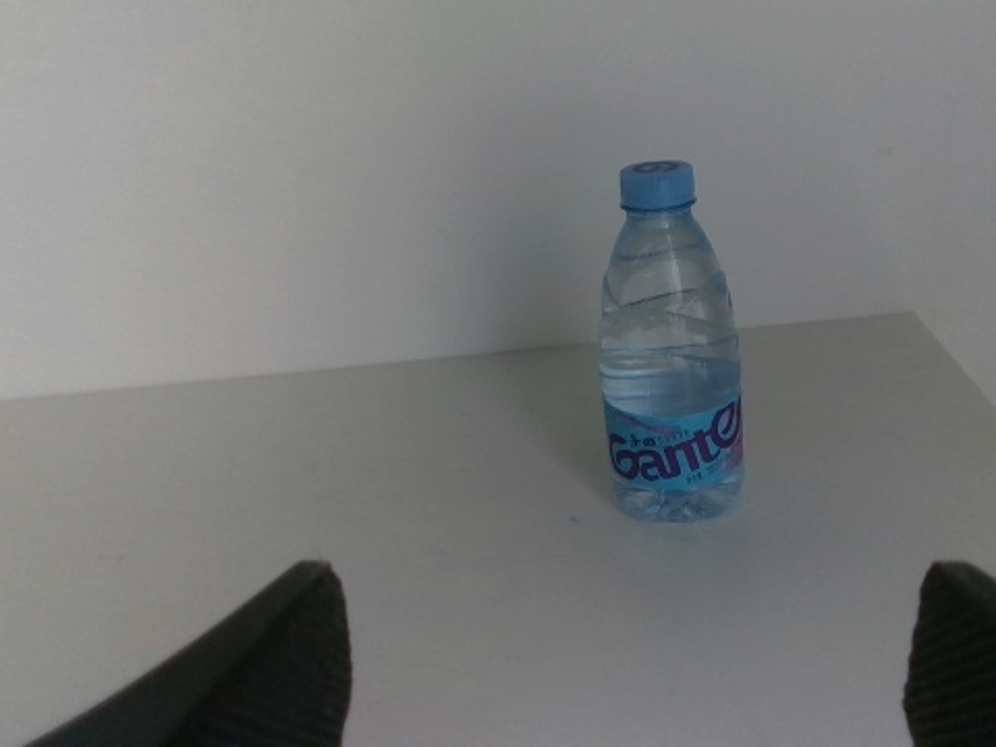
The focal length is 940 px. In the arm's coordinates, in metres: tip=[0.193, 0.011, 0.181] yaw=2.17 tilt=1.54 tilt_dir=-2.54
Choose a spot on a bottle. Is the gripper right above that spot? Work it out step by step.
Bottle: pixel (669, 324)
Going straight down, the gripper lands: below the picture
Offset right in the picture ~ 0.022 m
Offset up in the picture ~ 0.283 m
Picture right, in the arm's axes = (cos(yaw), sin(yaw)) = (cos(2.17), sin(2.17)) = (-0.564, 0.826)
Picture up, in the arm's axes = (-sin(yaw), cos(yaw)) = (-0.826, -0.564)
Move = offset right * picture right + offset up * picture up = 0.022 * (-0.564, 0.826) + 0.283 * (-0.826, -0.564) = (-0.246, -0.141) m
Target = tip + move = (0.193, 0.011) + (-0.246, -0.141) = (-0.053, -0.130) m
Length of the move = sqrt((-0.246)**2 + (-0.141)**2) = 0.284 m
Lined up (within 0.02 m)? 0.284 >= 0.02, so no
